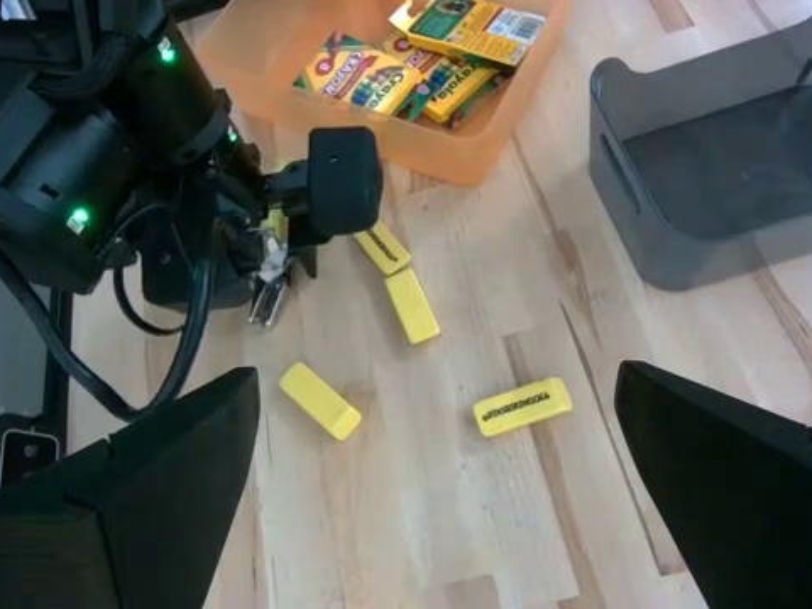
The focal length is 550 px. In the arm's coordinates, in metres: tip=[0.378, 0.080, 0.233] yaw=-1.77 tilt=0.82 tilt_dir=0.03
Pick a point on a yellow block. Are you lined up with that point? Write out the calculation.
Yellow block: at (320, 400)
Going straight down, the gripper lands at: (518, 502)
Offset right in the picture ≈ -0.120 m
Offset up in the picture ≈ 0.065 m
Picture right, in the arm's axes = (cos(yaw), sin(yaw)) = (cos(-1.77), sin(-1.77)) = (-0.198, -0.980)
Picture up, in the arm's axes = (-sin(yaw), cos(yaw)) = (0.980, -0.198)
Move = offset right × picture right + offset up × picture up = -0.120 × (-0.198, -0.980) + 0.065 × (0.980, -0.198) = (0.087, 0.105) m
New position = tip + move = (0.378, 0.080) + (0.087, 0.105) = (0.465, 0.185) m
Distance to move = √(0.087² + 0.105²) = 0.136 m
Lined up (within 0.02 m)? 0.136 ≥ 0.02, so no
